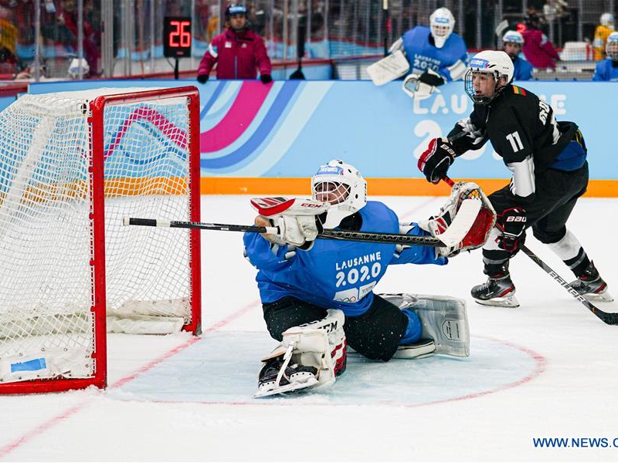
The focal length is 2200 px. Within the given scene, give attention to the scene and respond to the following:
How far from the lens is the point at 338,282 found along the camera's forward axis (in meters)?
7.18

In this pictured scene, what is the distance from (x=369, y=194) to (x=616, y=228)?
3.55 m

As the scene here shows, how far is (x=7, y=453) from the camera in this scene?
5792mm

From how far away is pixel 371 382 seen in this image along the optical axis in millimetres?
7203

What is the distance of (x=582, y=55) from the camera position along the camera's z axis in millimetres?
26332

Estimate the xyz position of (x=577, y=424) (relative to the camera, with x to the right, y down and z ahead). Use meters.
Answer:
(0.77, 0.56, 6.36)

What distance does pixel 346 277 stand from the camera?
7.20 metres

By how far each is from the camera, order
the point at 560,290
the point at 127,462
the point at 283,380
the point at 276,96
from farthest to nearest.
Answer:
1. the point at 276,96
2. the point at 560,290
3. the point at 283,380
4. the point at 127,462

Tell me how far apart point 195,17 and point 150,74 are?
2877mm

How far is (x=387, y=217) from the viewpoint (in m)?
7.44

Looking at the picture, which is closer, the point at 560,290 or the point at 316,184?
the point at 316,184

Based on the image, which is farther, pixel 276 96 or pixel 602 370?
pixel 276 96

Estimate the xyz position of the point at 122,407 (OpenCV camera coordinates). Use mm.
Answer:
(-563, 533, 6652)

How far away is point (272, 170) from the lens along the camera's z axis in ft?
56.6

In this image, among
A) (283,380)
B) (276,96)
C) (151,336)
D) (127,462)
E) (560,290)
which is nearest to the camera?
(127,462)

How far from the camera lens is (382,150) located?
17016 millimetres

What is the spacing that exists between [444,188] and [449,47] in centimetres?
109

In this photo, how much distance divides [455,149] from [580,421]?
130 inches

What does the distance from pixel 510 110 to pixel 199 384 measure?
7.79 ft

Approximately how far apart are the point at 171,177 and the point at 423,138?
25.1ft

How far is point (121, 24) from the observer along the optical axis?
1948 cm

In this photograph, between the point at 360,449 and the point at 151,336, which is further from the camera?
the point at 151,336

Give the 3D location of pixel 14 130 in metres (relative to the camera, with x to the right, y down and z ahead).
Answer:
(-1.04, -0.36, 7.81)
